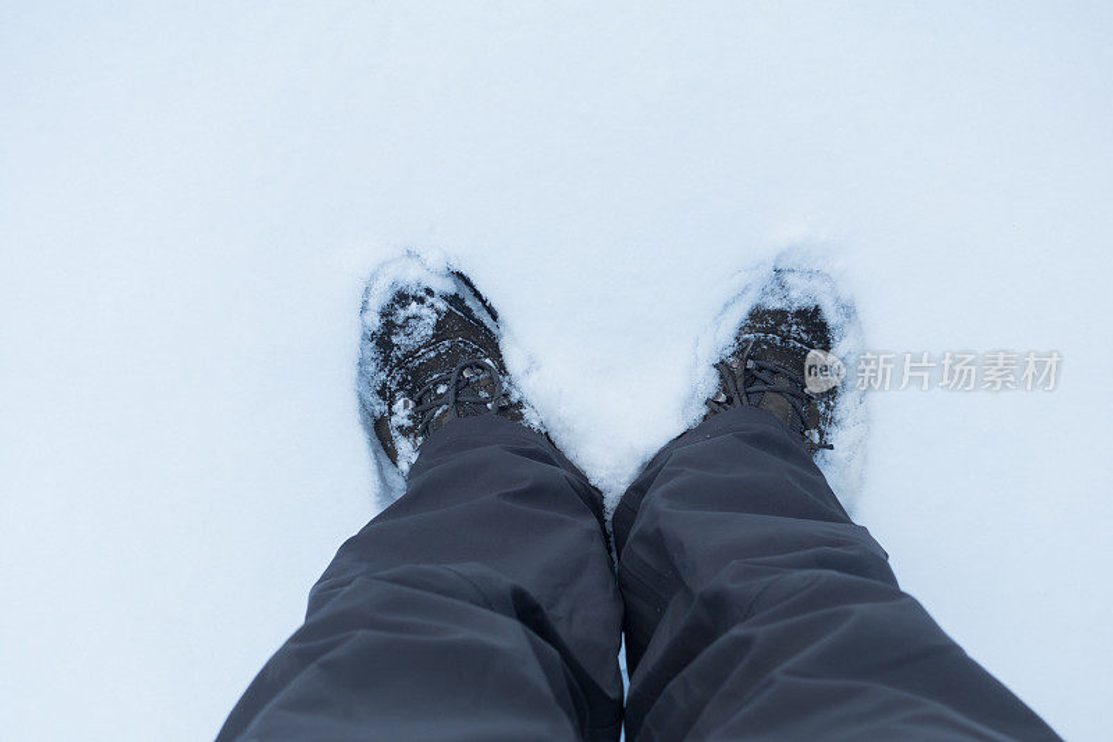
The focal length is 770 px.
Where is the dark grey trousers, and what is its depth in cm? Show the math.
Location: (554, 610)
Edges: (310, 603), (1055, 735)
Apparent span = √((1055 − 310)² + (735 − 603)²) = 757 px
Actual span ≈ 41.3 cm
Depth = focal length × actual span ÷ apparent span = 770 × 41.3 ÷ 757 = 42.0 cm
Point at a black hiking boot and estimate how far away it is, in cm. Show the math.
Location: (429, 358)
Edges: (406, 469), (418, 258)
Apparent span = √((418 − 406)² + (469 − 258)²) = 211 px
Actual span ≈ 18.9 cm
Depth = focal length × actual span ÷ apparent span = 770 × 18.9 ÷ 211 = 69.0 cm
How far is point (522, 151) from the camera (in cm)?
65.2
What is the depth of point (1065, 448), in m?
0.68
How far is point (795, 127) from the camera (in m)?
0.66
